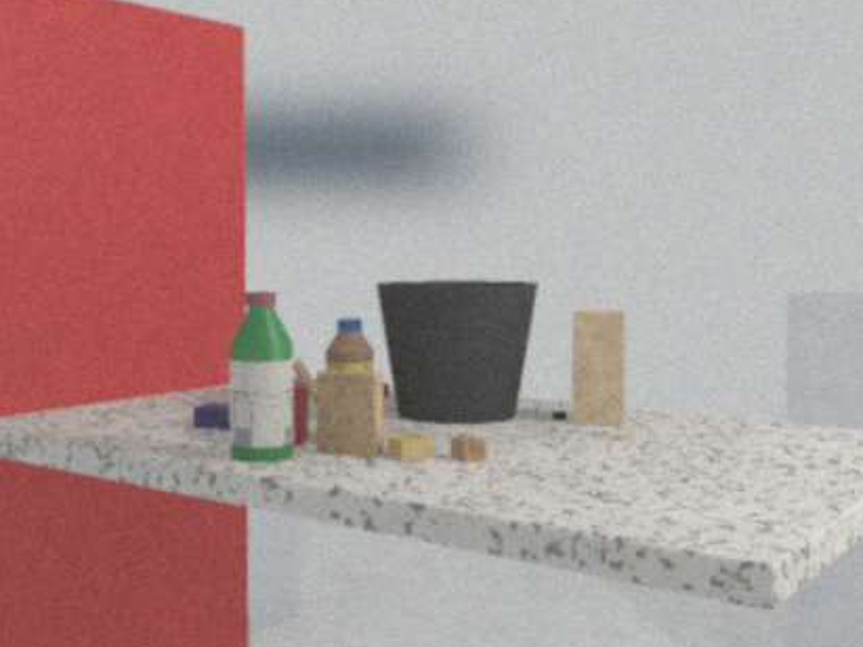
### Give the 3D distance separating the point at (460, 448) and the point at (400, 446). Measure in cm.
5.8

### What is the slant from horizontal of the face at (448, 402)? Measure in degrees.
80

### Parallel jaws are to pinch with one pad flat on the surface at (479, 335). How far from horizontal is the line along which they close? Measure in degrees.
9

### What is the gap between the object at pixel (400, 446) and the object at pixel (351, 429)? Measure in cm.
0.8

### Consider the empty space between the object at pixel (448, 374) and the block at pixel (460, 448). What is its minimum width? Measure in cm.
18.4

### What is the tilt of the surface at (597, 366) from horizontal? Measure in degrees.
90

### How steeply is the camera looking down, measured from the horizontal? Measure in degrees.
4

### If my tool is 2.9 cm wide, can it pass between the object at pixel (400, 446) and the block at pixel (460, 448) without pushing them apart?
No

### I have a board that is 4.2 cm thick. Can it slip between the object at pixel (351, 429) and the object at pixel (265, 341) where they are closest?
No

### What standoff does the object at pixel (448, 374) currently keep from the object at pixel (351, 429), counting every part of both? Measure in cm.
18.2

